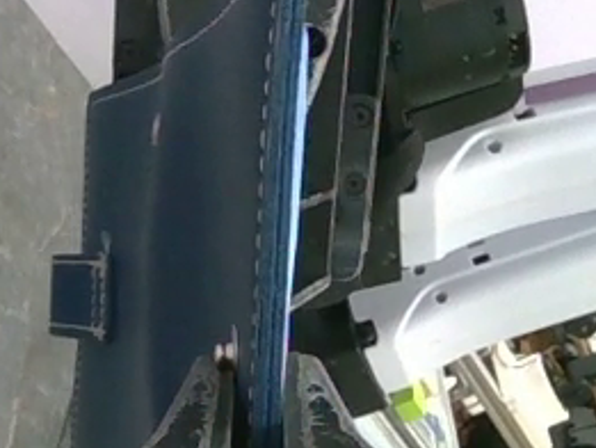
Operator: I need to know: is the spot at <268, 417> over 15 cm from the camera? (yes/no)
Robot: no
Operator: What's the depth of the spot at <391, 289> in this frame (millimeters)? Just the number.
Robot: 460
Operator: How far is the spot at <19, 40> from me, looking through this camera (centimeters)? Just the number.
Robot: 64.3
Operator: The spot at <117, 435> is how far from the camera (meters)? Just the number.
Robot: 0.180
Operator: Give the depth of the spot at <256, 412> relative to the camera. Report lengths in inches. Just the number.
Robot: 4.6
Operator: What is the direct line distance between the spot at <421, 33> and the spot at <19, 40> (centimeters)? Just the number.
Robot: 38.7
